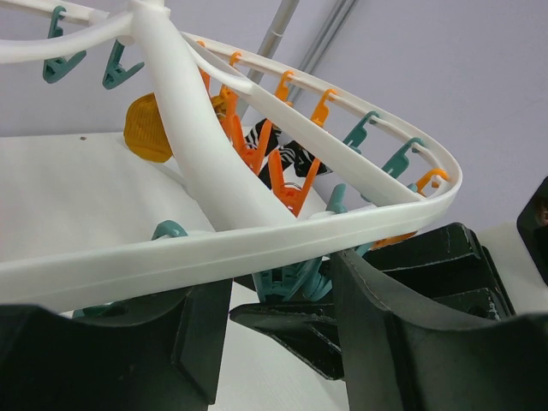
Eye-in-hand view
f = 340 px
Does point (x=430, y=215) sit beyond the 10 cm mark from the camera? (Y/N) Y
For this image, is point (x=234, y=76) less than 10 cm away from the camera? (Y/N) N
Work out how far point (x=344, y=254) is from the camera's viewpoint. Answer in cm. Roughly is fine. ~12 cm
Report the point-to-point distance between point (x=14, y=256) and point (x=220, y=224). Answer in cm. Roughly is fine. ~49 cm
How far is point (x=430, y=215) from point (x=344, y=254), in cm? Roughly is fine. ~6 cm
